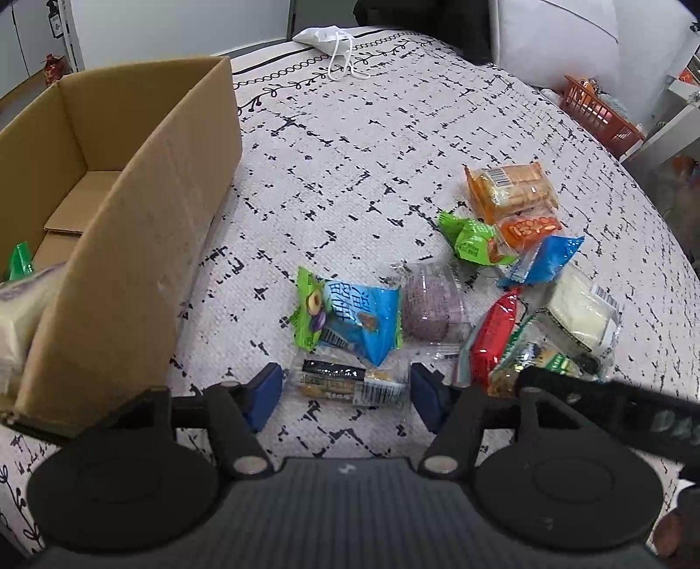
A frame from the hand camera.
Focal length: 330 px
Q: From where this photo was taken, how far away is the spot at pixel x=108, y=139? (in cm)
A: 17.6 centimetres from the camera.
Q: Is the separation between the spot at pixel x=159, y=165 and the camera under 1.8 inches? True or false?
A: False
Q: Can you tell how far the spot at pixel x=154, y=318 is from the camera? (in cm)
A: It's roughly 12.0 centimetres from the lens.
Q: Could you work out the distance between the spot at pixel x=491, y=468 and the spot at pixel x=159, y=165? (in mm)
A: Close to 144 millimetres.
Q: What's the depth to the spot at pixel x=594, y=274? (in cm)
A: Its depth is about 21.9 centimetres.
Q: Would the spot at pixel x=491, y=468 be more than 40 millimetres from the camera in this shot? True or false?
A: True
